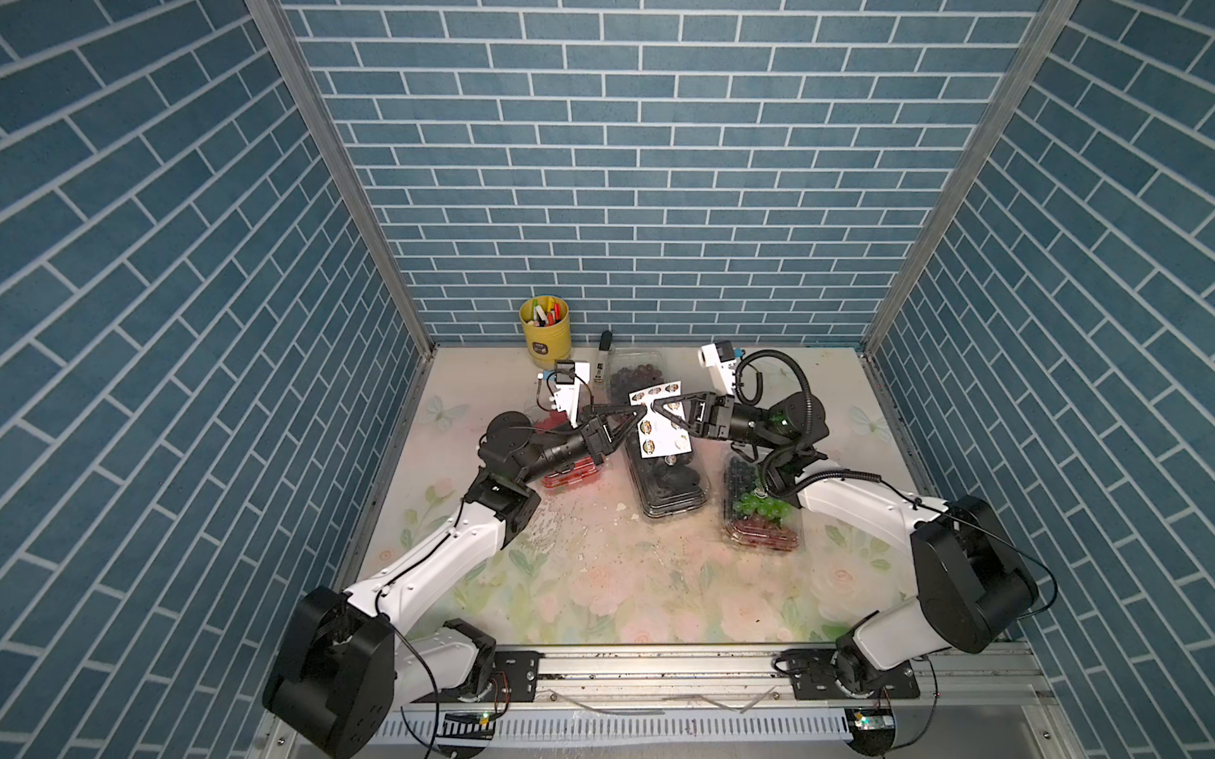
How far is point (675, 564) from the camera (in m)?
0.875
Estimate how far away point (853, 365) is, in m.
1.214
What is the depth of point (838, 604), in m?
0.833
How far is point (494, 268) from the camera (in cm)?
109.3
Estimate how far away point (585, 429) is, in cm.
61.8
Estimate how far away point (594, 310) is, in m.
1.184
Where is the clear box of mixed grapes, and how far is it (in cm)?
(750, 517), 87.7 cm
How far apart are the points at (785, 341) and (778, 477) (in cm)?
70.2
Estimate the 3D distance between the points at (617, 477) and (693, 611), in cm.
29.9
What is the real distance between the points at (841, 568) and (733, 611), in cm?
22.5
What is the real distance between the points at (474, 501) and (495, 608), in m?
0.343
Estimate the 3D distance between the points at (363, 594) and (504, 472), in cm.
18.9
